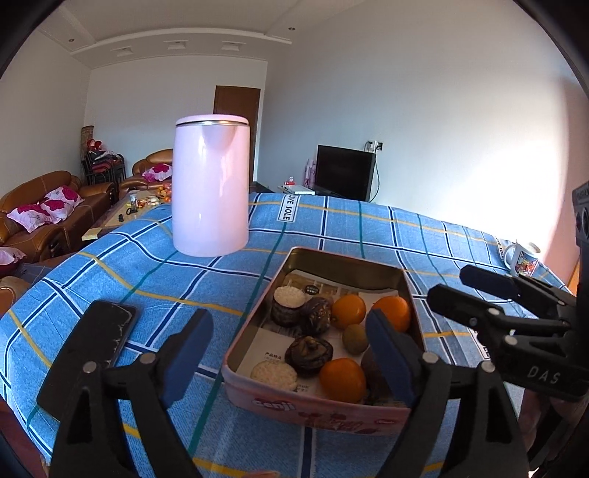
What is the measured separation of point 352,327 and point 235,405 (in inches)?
4.98

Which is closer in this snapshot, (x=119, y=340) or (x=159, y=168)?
(x=119, y=340)

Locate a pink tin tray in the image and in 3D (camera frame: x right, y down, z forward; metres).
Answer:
[316,406], at (0.017, 0.094, 0.112)

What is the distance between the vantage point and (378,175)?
5.510 feet

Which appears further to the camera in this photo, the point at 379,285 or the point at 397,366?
the point at 379,285

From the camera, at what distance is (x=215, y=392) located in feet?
0.48

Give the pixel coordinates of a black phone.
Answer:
[90, 346]

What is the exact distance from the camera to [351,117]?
6.002 ft

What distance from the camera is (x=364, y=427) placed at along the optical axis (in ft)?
0.37

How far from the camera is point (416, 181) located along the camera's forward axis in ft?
4.47

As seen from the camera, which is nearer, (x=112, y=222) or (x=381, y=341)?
(x=381, y=341)

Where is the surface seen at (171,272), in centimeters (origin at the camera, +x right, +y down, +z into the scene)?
(-16.3, 2.9, 28.5)

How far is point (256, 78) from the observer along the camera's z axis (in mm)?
3390

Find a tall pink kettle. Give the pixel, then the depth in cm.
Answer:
(210, 185), 29.9 cm

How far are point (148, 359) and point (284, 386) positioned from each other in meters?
0.10

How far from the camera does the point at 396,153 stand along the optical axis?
147.2 centimetres

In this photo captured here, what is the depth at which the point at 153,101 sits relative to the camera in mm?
2742

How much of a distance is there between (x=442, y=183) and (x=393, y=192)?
44.3 cm

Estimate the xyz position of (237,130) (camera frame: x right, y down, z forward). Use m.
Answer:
(-0.072, -0.173, 0.282)

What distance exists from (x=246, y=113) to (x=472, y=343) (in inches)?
181.20

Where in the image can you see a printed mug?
[522,257]

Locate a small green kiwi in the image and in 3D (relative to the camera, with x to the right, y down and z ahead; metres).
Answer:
(354, 338), at (0.061, 0.080, 0.191)
